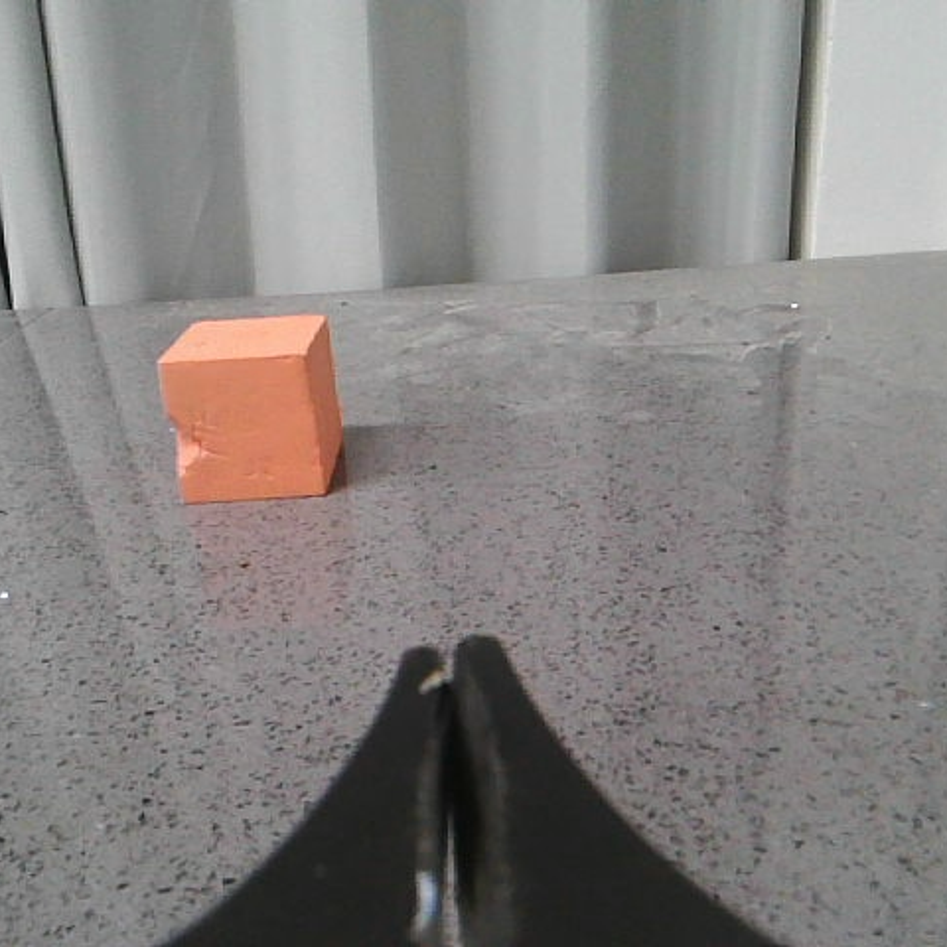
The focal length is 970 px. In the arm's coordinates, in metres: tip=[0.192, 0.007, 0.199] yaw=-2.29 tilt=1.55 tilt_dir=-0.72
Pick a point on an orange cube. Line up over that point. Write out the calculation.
Orange cube: at (251, 409)
Going straight down, the gripper lands: below the image
Error right in the image ~ -0.087 m
Error up in the image ~ 0.267 m
Image right, in the arm's axes = (cos(yaw), sin(yaw)) = (cos(-2.29), sin(-2.29)) = (-0.659, -0.752)
Image up, in the arm's axes = (-sin(yaw), cos(yaw)) = (0.752, -0.659)
Move = error right * image right + error up * image up = -0.087 * (-0.659, -0.752) + 0.267 * (0.752, -0.659) = (0.258, -0.111) m
New position = tip + move = (0.192, 0.007) + (0.258, -0.111) = (0.450, -0.104) m
Distance to move = sqrt(0.258**2 + (-0.111)**2) = 0.281 m
Already lined up (within 0.02 m)? 0.281 >= 0.02, so no
